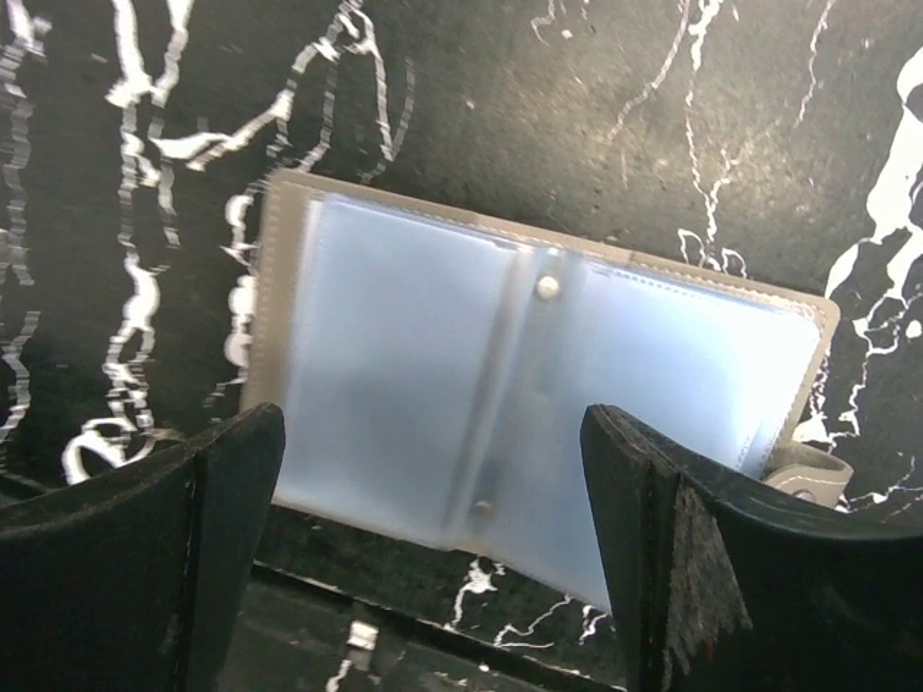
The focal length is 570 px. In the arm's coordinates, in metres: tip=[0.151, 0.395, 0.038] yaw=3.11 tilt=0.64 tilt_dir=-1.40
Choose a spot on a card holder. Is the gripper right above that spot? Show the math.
Card holder: pixel (437, 345)
Going straight down, the gripper lands at: (441, 394)
Offset right in the picture ≈ -0.001 m
Offset up in the picture ≈ 0.015 m
Picture right, in the arm's axes = (cos(yaw), sin(yaw)) = (cos(3.11), sin(3.11)) = (-1.000, 0.032)
Picture up, in the arm's axes = (-sin(yaw), cos(yaw)) = (-0.032, -1.000)
Move = offset right × picture right + offset up × picture up = -0.001 × (-1.000, 0.032) + 0.015 × (-0.032, -1.000) = (0.001, -0.015) m
New position = tip + move = (0.151, 0.395) + (0.001, -0.015) = (0.152, 0.380) m
Distance to move = √(0.001² + (-0.015)²) = 0.015 m
Lined up (within 0.02 m)? 0.015 < 0.02, so yes
